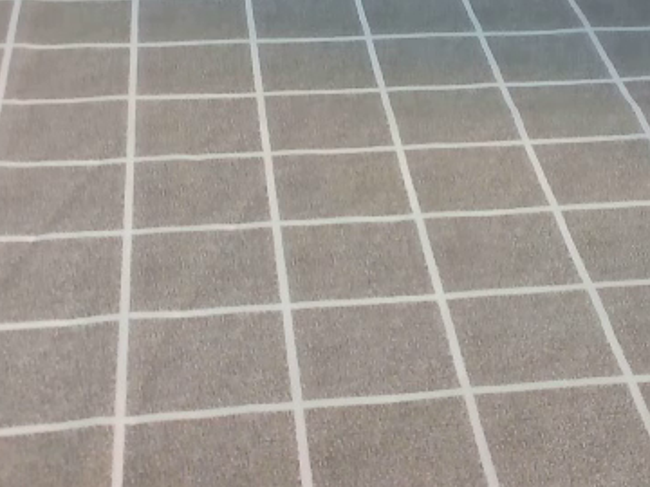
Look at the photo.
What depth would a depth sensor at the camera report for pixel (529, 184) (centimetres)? Looking through the camera, pixel (529, 184) is about 39.9 centimetres away.
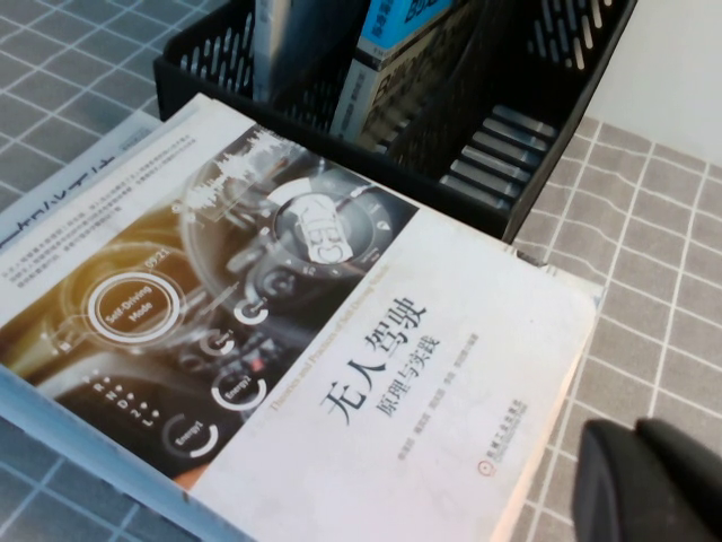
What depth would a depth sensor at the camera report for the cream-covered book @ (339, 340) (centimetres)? Looking through the camera, the cream-covered book @ (339, 340) is about 30.2 centimetres away.
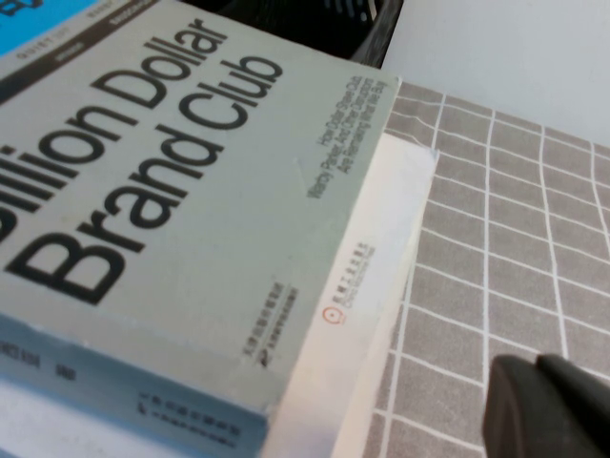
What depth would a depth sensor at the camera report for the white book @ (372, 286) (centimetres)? Looking through the camera, the white book @ (372, 286) is about 18.1 centimetres away.
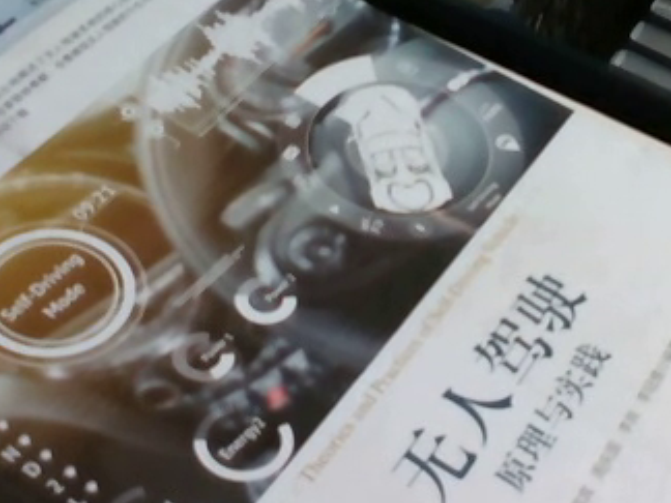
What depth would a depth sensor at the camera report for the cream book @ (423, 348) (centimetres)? Looking through the camera, the cream book @ (423, 348) is about 30.3 centimetres away.
